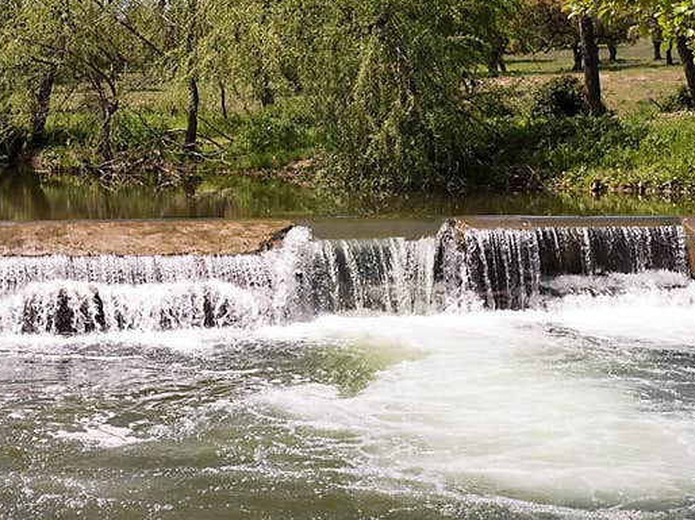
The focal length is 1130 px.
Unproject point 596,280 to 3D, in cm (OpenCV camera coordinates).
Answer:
(295, 24, 1351)

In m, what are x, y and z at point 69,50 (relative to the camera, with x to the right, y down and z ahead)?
(-6.35, -4.79, 25.52)

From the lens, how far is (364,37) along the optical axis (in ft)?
69.9

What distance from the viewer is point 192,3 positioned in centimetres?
2525

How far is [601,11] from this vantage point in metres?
10.1

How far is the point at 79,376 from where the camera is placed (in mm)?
10135

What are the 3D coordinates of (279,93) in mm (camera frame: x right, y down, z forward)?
(-1427, -3473, 23474)

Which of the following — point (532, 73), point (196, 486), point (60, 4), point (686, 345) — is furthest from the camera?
point (532, 73)

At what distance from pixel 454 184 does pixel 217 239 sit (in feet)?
32.1

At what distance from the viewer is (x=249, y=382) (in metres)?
9.84

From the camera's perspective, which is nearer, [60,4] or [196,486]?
[196,486]

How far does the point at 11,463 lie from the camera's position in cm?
762

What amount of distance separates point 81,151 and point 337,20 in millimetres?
8109

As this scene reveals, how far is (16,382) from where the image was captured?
987 cm

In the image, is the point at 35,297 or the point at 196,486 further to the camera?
the point at 35,297

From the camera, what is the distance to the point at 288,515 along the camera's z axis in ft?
21.7

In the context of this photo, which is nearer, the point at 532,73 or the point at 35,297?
the point at 35,297

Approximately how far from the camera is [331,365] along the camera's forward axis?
1054 cm

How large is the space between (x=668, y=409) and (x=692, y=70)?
58.1 feet

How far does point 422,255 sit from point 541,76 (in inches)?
840

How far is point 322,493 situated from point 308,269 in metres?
6.38

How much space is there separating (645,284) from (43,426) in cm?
777

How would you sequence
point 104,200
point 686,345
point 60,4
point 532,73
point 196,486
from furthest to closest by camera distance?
1. point 532,73
2. point 60,4
3. point 104,200
4. point 686,345
5. point 196,486
